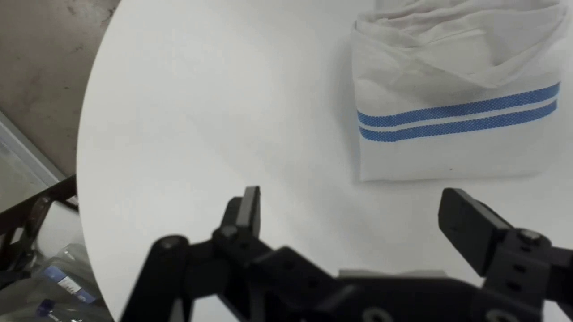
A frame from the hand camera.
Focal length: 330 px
Depth-wise, pixel (112, 184) or pixel (208, 259): which comes first?
Options: pixel (112, 184) | pixel (208, 259)
=> pixel (208, 259)
Is pixel (14, 164) farther from the camera than pixel (402, 113), or is it the other way around?
Options: pixel (14, 164) | pixel (402, 113)
=> pixel (14, 164)
i need the depth for pixel (472, 158)
Options: 18 cm | 31 cm
=> 31 cm
How far back from the lens is pixel (189, 177)?
Options: 57 cm | 40 cm
=> 40 cm
I want to know how far pixel (472, 158) is from pixel (208, 259).
Options: 29 cm | 47 cm
=> 29 cm
Estimate the distance from the camera to pixel (416, 85).
Options: 122 cm | 249 cm | 29 cm | 59 cm
=> 29 cm
